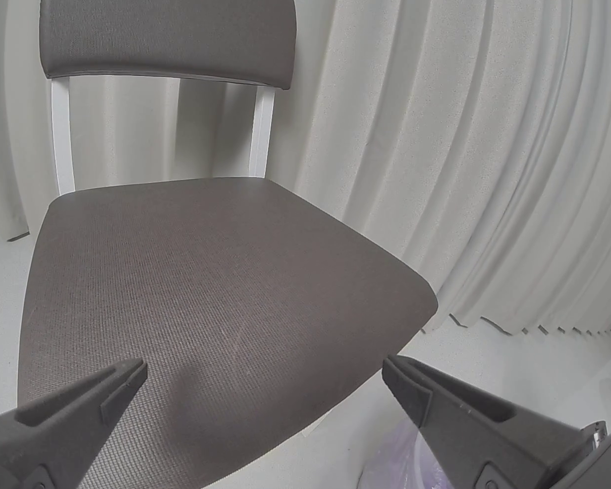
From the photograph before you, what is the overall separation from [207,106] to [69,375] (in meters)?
0.559

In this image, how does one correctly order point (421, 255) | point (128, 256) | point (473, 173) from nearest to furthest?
1. point (128, 256)
2. point (473, 173)
3. point (421, 255)

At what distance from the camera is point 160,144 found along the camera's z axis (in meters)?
0.535

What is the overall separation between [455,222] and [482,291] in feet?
1.193

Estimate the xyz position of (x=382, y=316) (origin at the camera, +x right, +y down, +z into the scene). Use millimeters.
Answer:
(66, 61, 215)

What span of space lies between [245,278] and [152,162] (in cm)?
56.8

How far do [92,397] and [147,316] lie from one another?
106 millimetres

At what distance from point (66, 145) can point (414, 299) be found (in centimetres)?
47.2

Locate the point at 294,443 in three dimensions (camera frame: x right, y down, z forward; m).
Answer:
(-0.006, 0.413, 0.456)

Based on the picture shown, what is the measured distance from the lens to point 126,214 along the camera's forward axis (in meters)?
0.242

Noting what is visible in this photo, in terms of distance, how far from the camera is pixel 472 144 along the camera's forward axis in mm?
587

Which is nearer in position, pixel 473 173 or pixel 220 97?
pixel 220 97

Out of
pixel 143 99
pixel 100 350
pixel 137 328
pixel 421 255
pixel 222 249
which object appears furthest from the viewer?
pixel 421 255

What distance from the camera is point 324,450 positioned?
46.1 cm

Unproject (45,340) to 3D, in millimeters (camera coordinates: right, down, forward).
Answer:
(-155, 63, 100)

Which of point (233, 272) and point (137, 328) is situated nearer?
point (137, 328)

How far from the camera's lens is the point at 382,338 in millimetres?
198

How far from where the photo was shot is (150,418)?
9.6 centimetres

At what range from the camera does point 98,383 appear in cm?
5.6

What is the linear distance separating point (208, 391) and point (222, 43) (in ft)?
1.392

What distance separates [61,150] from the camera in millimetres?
236

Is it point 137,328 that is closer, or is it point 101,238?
point 137,328

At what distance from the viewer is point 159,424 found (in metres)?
0.096
